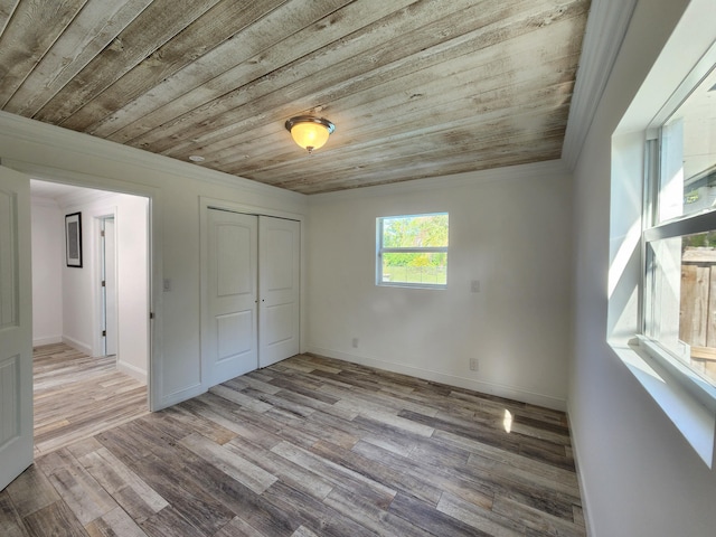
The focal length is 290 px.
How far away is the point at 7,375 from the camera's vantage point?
1871 millimetres

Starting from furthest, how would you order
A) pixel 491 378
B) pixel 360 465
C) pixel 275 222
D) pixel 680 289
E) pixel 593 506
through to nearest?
1. pixel 275 222
2. pixel 491 378
3. pixel 360 465
4. pixel 593 506
5. pixel 680 289

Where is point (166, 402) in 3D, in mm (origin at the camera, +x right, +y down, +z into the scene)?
(-1832, 1277, 2814)

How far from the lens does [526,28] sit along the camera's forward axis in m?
1.19

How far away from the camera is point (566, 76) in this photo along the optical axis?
148 centimetres

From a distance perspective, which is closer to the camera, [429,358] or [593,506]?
[593,506]

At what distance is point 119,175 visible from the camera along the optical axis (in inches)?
97.7

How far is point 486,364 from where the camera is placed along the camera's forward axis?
3.11 metres

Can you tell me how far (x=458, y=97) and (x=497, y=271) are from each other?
189 centimetres

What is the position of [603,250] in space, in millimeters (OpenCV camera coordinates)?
(1147, -86, 1377)

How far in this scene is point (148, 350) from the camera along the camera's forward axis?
2.76 m

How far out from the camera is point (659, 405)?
0.77 m

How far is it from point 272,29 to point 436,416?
295 centimetres

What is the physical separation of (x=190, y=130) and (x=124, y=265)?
2.37 metres

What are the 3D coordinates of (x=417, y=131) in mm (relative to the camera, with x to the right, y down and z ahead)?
(434, -995, 2139)

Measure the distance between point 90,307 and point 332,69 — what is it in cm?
494

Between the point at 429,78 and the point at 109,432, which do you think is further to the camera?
the point at 109,432

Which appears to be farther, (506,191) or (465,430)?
(506,191)

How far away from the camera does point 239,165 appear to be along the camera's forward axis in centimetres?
294

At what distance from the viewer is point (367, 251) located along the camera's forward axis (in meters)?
3.88

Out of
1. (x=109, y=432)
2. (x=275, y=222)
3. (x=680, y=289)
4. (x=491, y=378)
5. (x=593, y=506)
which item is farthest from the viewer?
(x=275, y=222)

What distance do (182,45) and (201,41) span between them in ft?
0.32

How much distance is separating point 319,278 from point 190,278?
5.76 feet
